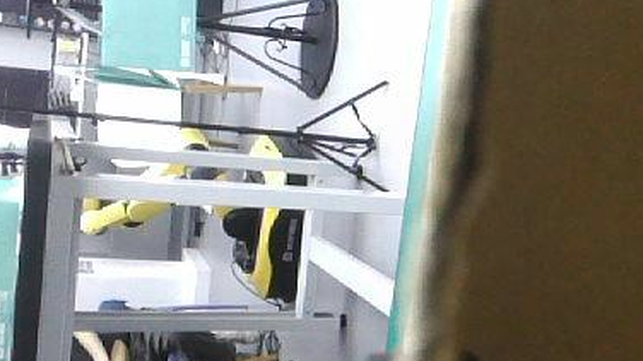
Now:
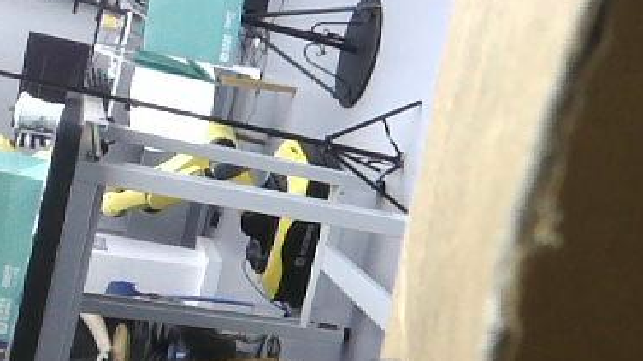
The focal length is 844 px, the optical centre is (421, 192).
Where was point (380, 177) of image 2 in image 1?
[356, 161]
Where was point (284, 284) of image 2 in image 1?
[275, 282]
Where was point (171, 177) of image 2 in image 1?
[147, 181]
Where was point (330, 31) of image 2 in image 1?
[288, 25]
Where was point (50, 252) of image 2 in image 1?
[36, 270]
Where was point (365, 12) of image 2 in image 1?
[319, 2]
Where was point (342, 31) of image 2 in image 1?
[300, 24]
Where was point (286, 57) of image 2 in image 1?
[247, 56]
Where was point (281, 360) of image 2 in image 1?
[281, 356]
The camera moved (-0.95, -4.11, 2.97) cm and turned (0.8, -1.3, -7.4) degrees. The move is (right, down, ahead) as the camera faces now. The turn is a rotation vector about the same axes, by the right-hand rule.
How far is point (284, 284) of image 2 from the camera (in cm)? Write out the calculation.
In image 1: (275, 282)
Lens distortion: small
With the camera's turn undone = (275, 282) rotated by (-0.8, 1.3, 7.4) degrees = (283, 275)
Shift in y = 275 - 284 = -9 px, too small to triangulate
Estimated depth ≈ 343.3 cm
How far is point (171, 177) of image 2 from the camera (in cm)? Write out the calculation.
In image 1: (147, 181)
Lens distortion: small
With the camera's turn undone = (147, 181) rotated by (-0.8, 1.3, 7.4) degrees = (171, 159)
Shift in y = 159 - 177 = -18 px
Pixels from centre = 159 - 192 = -33 px
Depth = (focal length · move down - pixels from centre · move ahead) / shift = (844 · (-4.11) - (-33) · 2.97) / (-18) = (-3468.84 - (-98.01)) / (-18) = -3370.83 / (-18) = 187.3 cm
